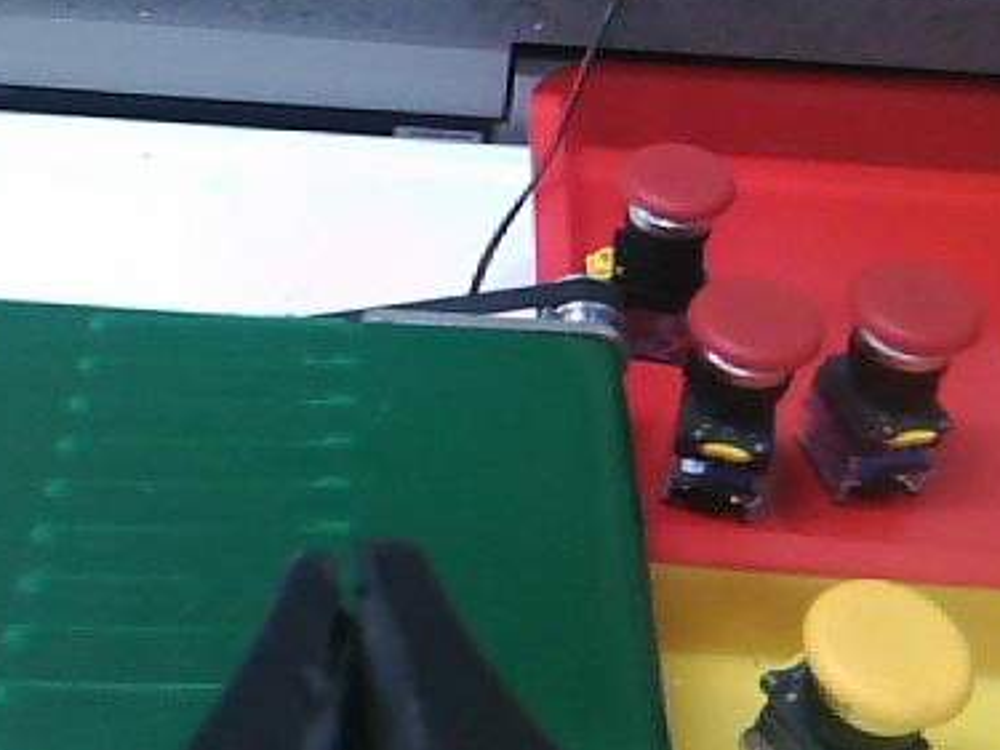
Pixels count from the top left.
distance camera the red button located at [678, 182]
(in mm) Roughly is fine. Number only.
429
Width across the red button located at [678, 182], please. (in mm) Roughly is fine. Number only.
35
